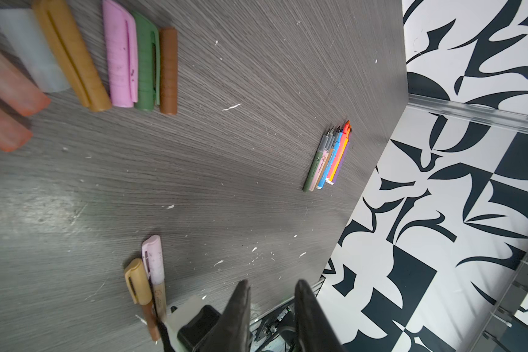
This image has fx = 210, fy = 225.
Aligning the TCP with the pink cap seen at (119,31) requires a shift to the left.
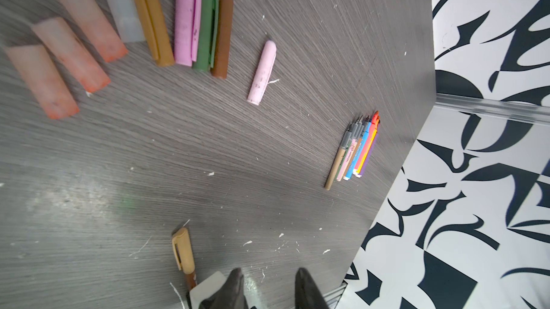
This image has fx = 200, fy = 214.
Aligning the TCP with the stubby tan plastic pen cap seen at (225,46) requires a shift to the left.
